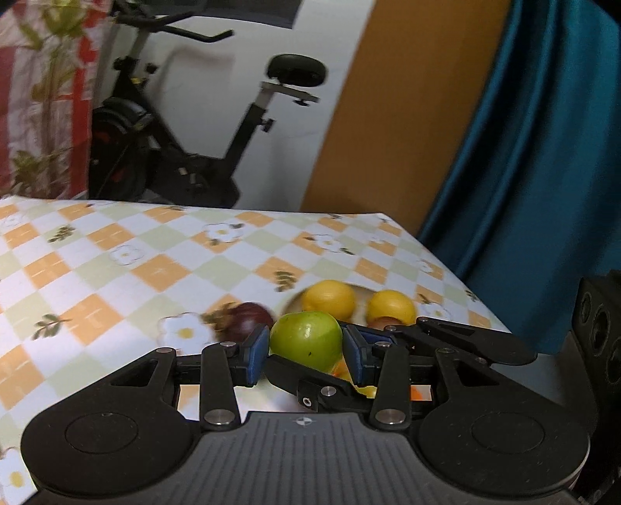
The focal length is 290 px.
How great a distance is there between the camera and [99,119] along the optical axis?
84.1cm

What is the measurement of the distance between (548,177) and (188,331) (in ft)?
2.13

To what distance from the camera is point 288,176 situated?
51.08 inches

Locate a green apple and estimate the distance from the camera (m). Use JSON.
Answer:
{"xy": [307, 338], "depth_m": 0.138}

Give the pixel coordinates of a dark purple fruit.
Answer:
(248, 319)

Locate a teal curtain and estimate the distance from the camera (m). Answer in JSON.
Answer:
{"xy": [524, 194], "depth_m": 0.461}

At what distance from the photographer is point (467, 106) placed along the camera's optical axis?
54.3cm

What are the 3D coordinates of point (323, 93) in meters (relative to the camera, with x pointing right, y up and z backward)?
(0.077, 0.717, -1.085)

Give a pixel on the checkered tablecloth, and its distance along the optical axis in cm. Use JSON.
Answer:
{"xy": [117, 272], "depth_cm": 29.6}

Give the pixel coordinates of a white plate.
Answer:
(361, 289)

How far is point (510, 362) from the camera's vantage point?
122mm

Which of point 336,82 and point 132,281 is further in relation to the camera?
point 336,82

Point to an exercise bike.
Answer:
(186, 155)

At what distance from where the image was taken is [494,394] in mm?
60

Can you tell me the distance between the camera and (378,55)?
0.51 m

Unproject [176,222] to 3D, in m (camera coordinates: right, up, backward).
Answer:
(-0.202, 0.062, -0.419)

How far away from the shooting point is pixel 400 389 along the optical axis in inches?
2.81

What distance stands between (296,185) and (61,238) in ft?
3.65

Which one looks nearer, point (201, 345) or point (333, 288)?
point (201, 345)

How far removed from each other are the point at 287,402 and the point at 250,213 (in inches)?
14.26

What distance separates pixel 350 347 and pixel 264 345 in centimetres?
3.9

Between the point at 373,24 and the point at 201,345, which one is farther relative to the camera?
the point at 373,24

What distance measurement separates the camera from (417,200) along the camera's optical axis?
0.69m
